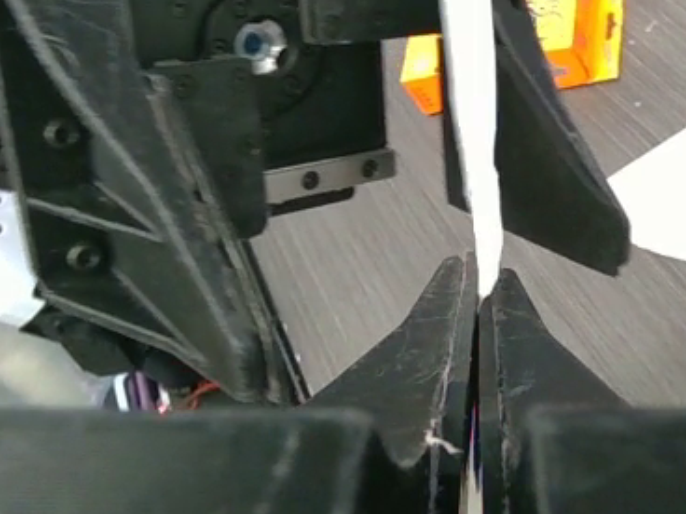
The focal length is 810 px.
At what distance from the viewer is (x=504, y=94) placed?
0.691ft

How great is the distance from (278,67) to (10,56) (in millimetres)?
74

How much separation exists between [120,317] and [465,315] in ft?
0.33

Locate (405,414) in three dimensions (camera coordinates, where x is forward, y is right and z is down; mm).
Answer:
(80, 6, 15)

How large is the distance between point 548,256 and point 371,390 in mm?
423

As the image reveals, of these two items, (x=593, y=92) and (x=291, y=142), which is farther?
(x=593, y=92)

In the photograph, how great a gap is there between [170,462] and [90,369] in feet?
1.70

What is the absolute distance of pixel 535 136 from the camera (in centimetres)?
20.3

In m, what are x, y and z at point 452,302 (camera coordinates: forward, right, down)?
(0.119, 0.016, 0.007)

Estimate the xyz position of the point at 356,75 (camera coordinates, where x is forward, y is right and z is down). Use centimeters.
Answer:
(24.8, 0.5, -5.6)

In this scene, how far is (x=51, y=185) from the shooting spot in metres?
0.20

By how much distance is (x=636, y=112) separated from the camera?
500 mm

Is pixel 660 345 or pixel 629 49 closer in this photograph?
pixel 660 345

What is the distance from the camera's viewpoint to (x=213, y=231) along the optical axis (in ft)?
0.53

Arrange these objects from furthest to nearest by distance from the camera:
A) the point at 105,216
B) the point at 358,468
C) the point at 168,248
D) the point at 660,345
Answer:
the point at 660,345 → the point at 105,216 → the point at 168,248 → the point at 358,468

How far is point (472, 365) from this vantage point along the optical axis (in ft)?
0.31

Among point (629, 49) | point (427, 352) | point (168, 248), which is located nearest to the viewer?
point (427, 352)

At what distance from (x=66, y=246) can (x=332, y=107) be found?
3.43 inches

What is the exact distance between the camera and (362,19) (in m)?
0.23

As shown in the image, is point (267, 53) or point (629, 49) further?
point (629, 49)

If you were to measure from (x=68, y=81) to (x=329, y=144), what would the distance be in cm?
9.6

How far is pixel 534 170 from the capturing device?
0.678ft

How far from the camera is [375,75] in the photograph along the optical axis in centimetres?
25.1
